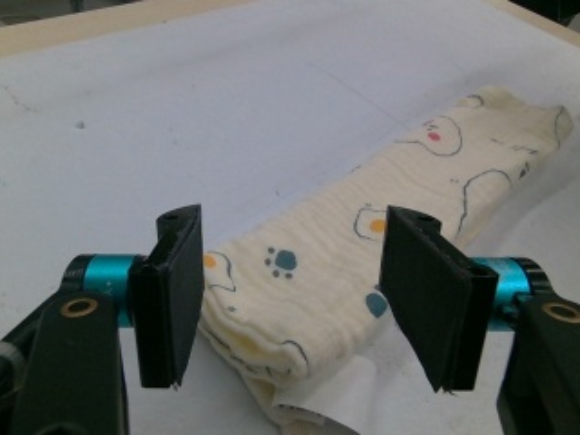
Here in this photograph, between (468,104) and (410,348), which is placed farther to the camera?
(468,104)

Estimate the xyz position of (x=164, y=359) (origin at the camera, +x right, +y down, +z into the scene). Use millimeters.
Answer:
(-24, 27, 72)

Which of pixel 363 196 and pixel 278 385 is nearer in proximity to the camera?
pixel 278 385

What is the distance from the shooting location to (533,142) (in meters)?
0.283

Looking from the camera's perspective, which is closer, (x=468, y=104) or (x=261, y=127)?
(x=261, y=127)

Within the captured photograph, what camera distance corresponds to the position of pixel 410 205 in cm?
21.5

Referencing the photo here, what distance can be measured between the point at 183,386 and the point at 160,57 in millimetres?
251

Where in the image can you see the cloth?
(377, 236)

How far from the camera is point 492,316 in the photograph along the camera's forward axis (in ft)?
0.255

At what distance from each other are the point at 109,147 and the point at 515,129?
0.911 ft

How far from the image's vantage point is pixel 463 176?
239 mm

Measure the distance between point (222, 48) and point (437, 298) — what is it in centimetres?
30.8

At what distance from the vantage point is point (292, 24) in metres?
0.383

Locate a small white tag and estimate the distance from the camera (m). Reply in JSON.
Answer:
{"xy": [325, 399], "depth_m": 0.142}

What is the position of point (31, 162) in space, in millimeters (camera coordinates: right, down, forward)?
(-144, -31, 205)

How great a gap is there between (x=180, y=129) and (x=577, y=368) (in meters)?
0.234

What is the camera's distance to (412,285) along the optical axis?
0.301 ft

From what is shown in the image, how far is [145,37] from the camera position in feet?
1.031

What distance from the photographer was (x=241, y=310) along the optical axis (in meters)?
0.148
